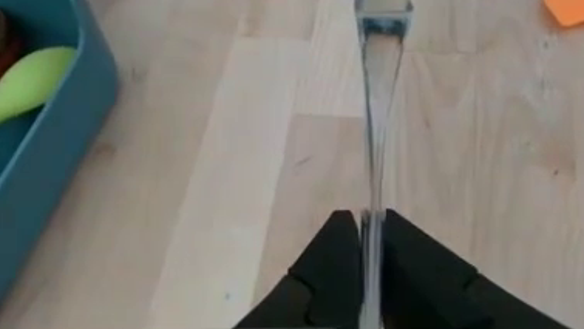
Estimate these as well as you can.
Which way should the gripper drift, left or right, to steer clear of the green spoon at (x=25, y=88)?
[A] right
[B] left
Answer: [A]
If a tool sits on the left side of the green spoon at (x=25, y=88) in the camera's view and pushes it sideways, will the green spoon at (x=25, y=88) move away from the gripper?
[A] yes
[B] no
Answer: [B]
